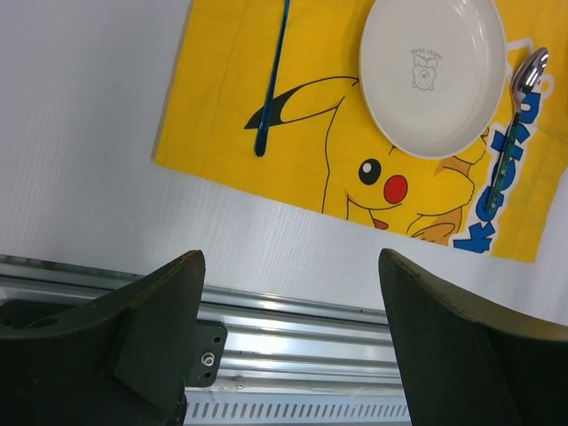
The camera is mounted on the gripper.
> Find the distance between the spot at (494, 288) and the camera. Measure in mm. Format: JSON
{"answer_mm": 508}
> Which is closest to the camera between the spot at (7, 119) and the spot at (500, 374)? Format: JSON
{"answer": "spot at (500, 374)"}
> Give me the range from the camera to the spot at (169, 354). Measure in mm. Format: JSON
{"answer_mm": 107}
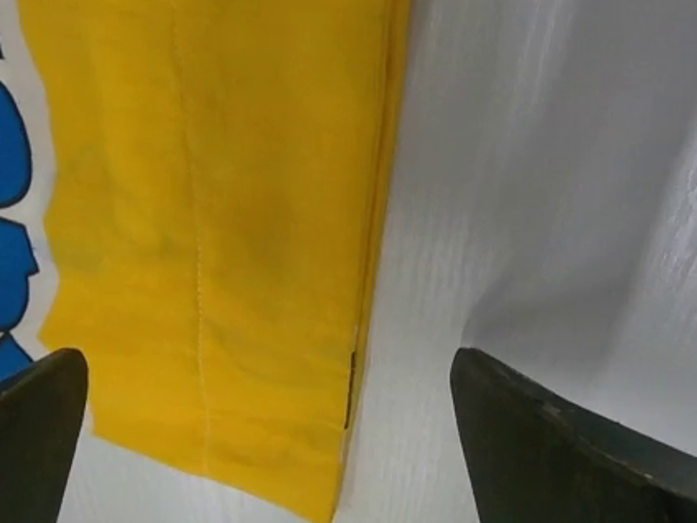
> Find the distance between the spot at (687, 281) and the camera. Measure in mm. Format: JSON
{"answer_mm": 129}
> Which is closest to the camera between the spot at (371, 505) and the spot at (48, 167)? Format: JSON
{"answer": "spot at (48, 167)"}
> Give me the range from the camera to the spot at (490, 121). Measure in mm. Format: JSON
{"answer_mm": 124}
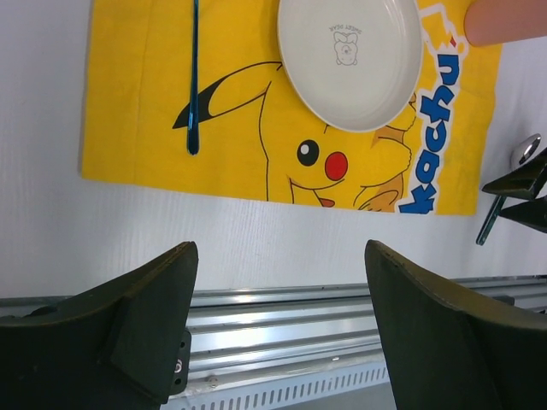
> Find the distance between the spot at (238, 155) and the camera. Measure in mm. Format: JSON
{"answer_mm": 344}
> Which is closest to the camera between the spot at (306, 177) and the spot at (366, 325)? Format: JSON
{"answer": "spot at (306, 177)"}
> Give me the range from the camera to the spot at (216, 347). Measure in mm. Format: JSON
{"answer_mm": 366}
